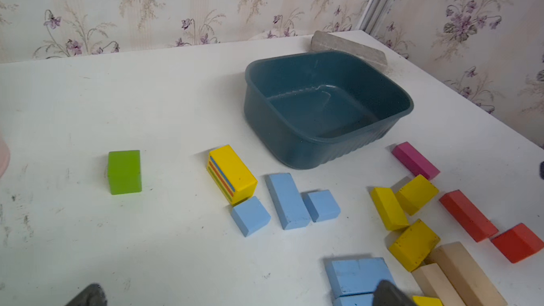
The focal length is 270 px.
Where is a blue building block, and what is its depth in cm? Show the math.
Position in the image: (251, 217)
Edge pixels: (236, 223), (264, 207)
Apparent size = √((264 − 236)² + (223 − 207)²) = 32 px
True size ≈ 3.3 cm
Depth = focal length × true size ÷ apparent size = 270 × 3.3 ÷ 32 = 27.8 cm
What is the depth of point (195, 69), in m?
0.462
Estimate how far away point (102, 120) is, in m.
0.342
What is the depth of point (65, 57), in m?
0.431
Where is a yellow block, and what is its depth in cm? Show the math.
Position in the image: (230, 173)
Edge pixels: (214, 149), (248, 198)
Apparent size = √((248 − 214)² + (198 − 149)²) = 60 px
True size ≈ 6.3 cm
Depth = focal length × true size ÷ apparent size = 270 × 6.3 ÷ 60 = 28.4 cm
